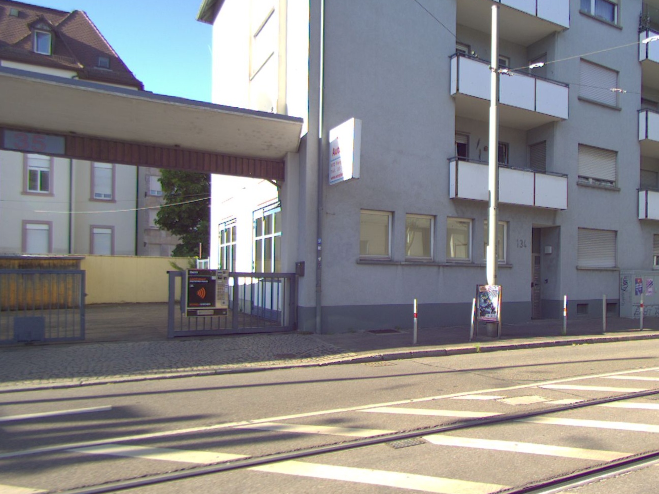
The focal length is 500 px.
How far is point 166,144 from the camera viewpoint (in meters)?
11.9

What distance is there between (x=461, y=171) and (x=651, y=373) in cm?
796

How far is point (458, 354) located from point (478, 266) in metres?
5.50

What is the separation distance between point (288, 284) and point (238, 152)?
3312 millimetres

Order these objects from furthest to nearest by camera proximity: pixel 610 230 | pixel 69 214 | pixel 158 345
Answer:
1. pixel 69 214
2. pixel 610 230
3. pixel 158 345

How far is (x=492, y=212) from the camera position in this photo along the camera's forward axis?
12.2m

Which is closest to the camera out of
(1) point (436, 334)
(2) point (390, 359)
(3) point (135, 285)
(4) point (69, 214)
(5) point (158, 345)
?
(2) point (390, 359)

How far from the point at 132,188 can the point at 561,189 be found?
88.4 feet

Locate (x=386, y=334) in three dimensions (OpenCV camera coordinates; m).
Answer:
(1.36, 1.99, 11.76)

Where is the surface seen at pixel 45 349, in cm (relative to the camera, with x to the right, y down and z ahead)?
(-506, 179, 957)

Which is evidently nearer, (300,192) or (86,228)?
(300,192)

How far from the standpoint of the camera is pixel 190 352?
9.53 metres

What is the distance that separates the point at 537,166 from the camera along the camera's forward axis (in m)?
15.2

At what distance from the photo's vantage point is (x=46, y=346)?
9962 millimetres

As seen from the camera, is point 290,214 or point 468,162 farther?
point 468,162

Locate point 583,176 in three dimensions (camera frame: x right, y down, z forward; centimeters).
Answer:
(890, -240, 1677)

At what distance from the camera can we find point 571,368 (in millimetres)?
7679

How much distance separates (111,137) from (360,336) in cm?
685

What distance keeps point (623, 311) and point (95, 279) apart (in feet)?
73.5

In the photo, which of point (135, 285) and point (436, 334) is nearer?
point (436, 334)

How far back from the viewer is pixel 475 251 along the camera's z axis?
14.5m

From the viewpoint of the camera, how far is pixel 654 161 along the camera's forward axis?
20350 millimetres

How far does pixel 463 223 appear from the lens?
1471cm
